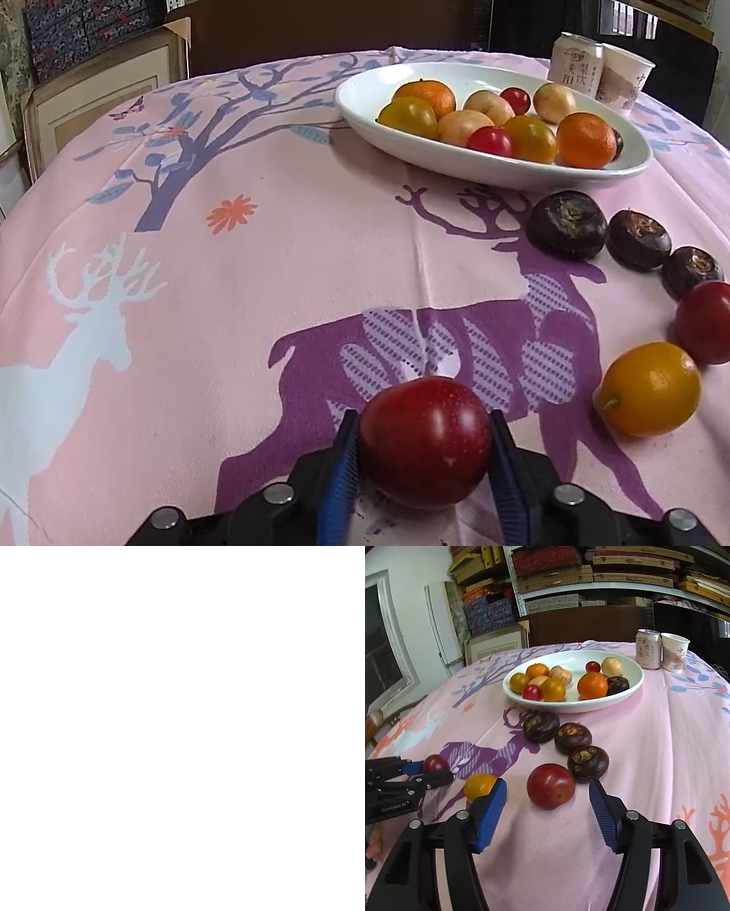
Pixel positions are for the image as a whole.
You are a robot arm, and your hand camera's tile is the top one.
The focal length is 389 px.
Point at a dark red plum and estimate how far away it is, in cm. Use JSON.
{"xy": [425, 444], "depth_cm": 9.4}
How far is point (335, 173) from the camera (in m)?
0.232
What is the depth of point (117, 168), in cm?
24.5
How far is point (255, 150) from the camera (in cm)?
25.1
